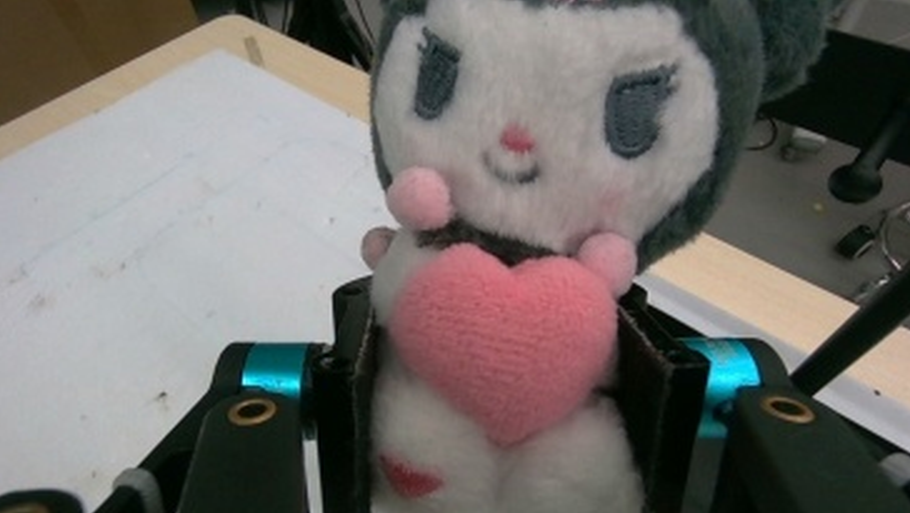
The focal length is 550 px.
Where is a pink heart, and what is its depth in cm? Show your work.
Position in the image: (503, 331)
Edges: (433, 260), (586, 394)
Apparent size = sqrt((586 - 433)**2 + (394 - 260)**2) = 203 px
Real size ~ 3.0 cm
Distance = focal length * real size / apparent size = 550 * 3.0 / 203 = 8.1 cm
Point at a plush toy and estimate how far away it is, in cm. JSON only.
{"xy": [566, 106], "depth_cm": 7.2}
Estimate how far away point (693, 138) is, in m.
0.073
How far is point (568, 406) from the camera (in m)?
0.079
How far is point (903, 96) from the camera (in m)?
0.128
